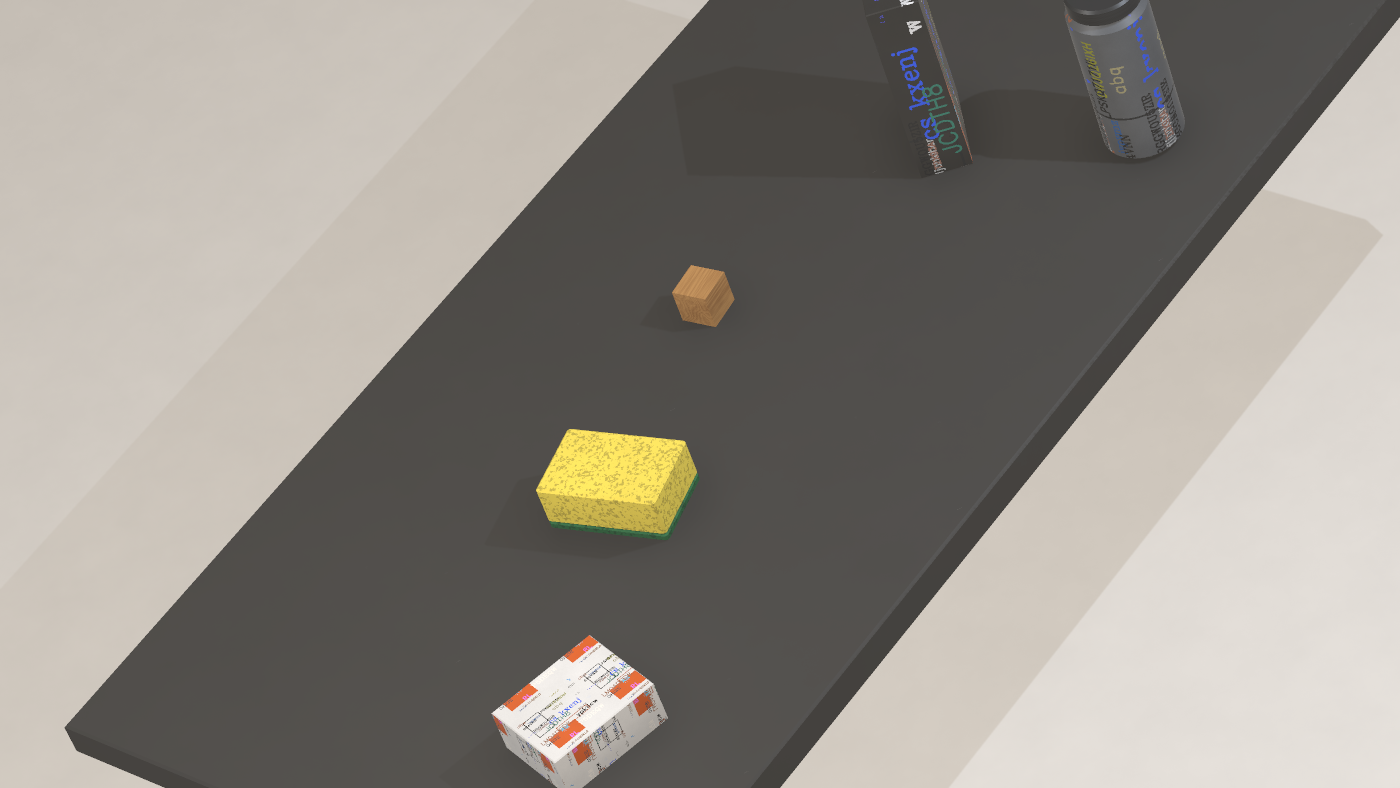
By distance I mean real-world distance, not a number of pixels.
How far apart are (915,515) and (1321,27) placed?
530 mm

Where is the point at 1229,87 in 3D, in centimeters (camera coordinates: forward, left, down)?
(447.0, -39.1, -22.6)

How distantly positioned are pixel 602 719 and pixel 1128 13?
0.655 metres

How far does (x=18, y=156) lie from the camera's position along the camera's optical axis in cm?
579.8

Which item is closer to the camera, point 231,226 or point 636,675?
point 636,675

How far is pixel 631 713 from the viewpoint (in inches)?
163.46

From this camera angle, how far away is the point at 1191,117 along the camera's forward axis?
445.9 cm

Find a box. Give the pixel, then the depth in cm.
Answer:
(920,83), 443.0 cm

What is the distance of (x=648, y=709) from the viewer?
13.651 ft

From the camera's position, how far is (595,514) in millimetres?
4309

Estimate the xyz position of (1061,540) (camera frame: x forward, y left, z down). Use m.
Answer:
(5.058, -0.302, 0.122)

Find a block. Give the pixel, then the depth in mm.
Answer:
[703,296], 4425 mm

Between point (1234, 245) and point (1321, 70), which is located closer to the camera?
point (1321, 70)

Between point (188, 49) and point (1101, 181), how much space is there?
161.9cm

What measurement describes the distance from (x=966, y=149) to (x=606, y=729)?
591mm

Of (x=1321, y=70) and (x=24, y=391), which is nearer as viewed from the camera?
(x=1321, y=70)

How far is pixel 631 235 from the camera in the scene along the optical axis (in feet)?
14.891

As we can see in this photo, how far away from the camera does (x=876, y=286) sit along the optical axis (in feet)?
14.519

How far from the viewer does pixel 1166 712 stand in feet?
16.047
